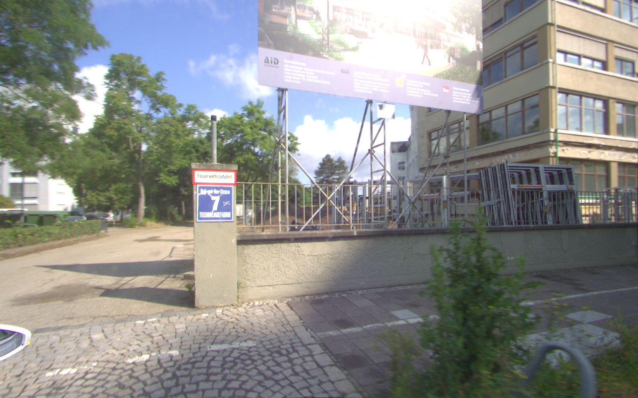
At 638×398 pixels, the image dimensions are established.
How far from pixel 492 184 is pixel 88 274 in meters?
10.2

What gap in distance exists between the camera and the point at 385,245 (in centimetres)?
587

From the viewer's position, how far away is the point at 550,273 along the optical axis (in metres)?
7.19

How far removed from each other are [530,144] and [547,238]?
17.2m

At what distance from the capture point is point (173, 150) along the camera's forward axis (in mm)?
31851

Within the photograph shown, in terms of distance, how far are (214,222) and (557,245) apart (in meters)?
7.31

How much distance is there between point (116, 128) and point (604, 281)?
97.5 ft

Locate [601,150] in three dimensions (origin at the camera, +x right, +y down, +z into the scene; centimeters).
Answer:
(1898, -354, 2192)

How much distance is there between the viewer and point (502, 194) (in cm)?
843

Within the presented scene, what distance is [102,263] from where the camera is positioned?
928cm

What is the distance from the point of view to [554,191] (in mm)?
9105

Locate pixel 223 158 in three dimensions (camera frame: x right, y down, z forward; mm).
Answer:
(-9965, -4697, 33893)

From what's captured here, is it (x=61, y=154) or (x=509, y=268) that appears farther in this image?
(x=61, y=154)

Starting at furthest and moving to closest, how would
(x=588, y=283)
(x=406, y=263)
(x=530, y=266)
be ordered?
(x=530, y=266) > (x=588, y=283) > (x=406, y=263)

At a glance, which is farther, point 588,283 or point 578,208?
point 578,208

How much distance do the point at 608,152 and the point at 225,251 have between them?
27.8 m

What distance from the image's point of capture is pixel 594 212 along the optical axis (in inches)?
846

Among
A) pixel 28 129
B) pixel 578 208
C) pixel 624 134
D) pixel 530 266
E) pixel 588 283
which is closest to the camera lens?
pixel 588 283

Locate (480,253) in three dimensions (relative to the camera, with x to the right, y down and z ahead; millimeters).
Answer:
(3213, 928, 6482)

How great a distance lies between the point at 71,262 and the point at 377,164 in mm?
9024

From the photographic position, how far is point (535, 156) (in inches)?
823

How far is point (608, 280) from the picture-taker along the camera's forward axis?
6.81 metres

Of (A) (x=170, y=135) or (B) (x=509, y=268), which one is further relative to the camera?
(A) (x=170, y=135)
